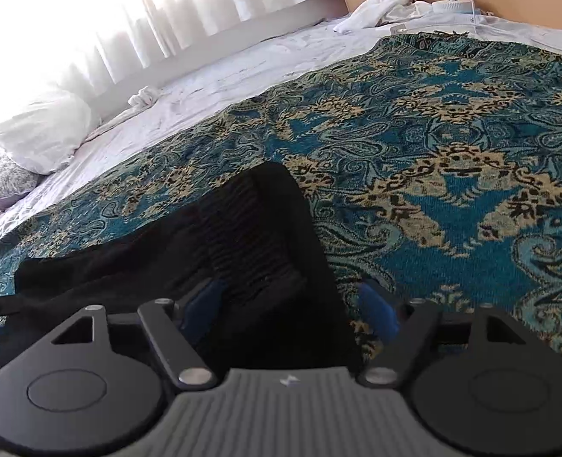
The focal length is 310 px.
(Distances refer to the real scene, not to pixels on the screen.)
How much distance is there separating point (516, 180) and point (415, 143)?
0.10 m

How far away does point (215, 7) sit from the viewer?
4.361 ft

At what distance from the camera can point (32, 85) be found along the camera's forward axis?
4.198ft

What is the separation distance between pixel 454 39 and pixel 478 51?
0.270 ft

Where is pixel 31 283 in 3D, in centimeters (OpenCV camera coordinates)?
(-24.5, 5.9, 24.2)

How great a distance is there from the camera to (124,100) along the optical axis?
1.46 meters

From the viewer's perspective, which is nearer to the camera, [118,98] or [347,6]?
[347,6]

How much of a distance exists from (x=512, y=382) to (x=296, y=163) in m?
0.28

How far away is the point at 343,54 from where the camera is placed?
0.61 metres

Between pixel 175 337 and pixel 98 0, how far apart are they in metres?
1.86

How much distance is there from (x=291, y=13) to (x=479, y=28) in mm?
1246

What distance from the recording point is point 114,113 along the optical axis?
4.839ft

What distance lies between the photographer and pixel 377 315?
101 millimetres

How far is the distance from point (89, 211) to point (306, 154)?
35.7 centimetres

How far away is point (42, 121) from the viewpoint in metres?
0.96

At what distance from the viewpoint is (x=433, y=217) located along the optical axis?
0.18 meters

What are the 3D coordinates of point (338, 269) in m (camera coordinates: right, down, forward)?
(0.033, 0.024, 0.184)

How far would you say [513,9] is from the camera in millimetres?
482

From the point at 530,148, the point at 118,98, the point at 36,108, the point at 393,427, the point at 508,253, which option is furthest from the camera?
the point at 118,98

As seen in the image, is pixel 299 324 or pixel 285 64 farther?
pixel 285 64

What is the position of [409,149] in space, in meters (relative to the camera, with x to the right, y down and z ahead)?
(0.107, -0.065, 0.247)

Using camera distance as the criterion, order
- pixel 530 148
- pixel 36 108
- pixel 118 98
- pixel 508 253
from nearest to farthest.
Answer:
1. pixel 508 253
2. pixel 530 148
3. pixel 36 108
4. pixel 118 98

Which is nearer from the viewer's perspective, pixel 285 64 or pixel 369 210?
pixel 369 210
